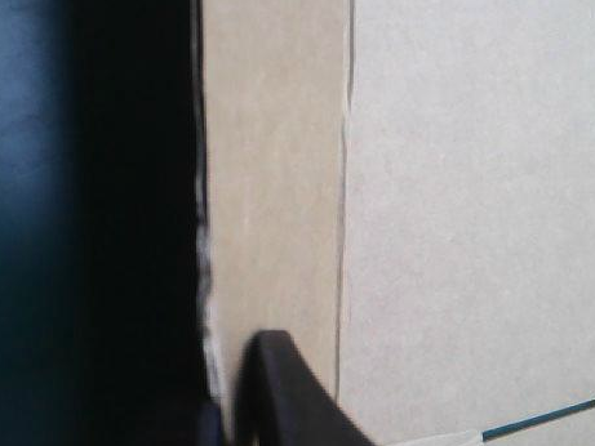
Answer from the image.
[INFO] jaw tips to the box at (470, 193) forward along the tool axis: 8.8 cm
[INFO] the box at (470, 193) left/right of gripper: Right
